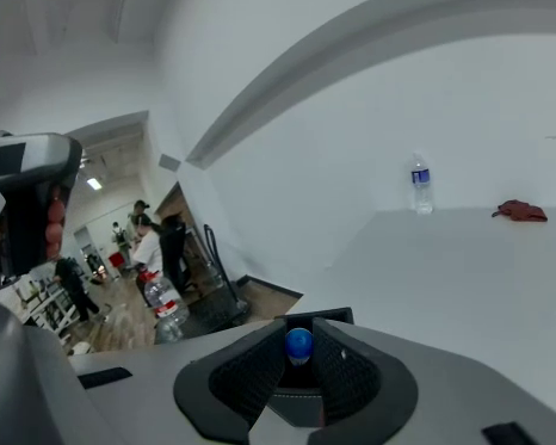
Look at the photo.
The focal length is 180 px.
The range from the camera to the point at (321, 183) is 0.773 meters.
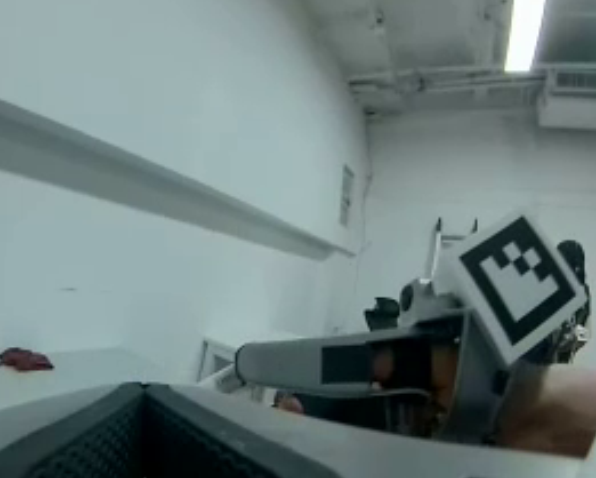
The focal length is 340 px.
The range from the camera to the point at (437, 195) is 3.479 meters.
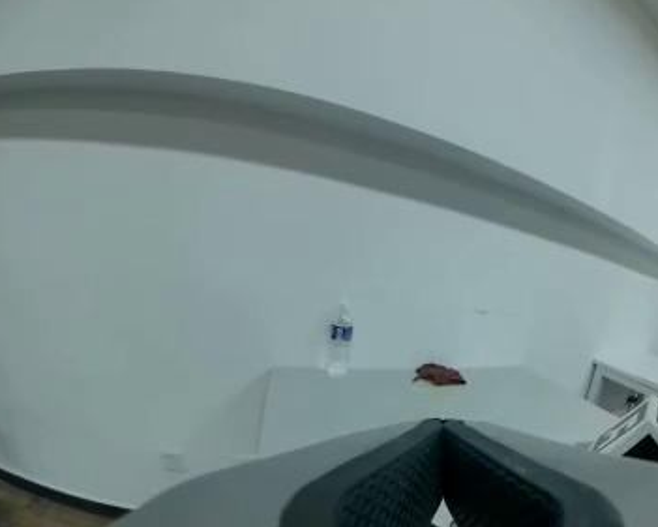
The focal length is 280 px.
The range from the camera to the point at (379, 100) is 0.593 meters.
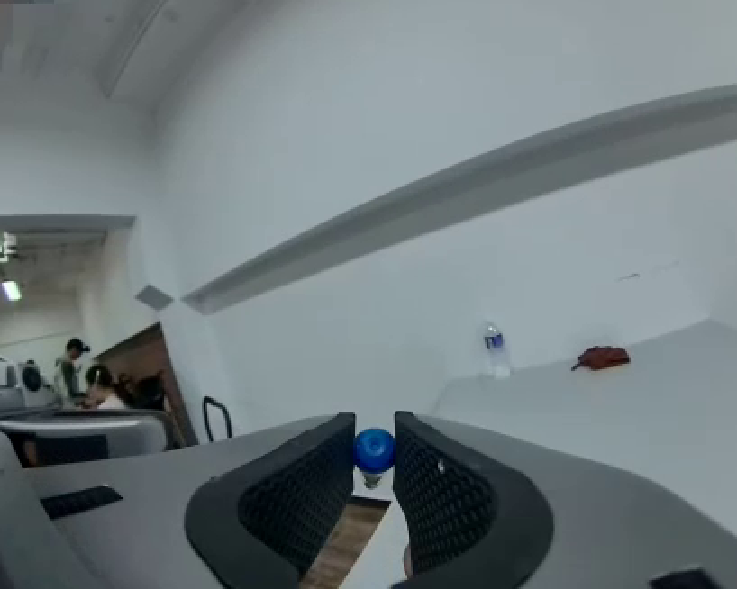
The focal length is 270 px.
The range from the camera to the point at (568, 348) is 0.722 meters.
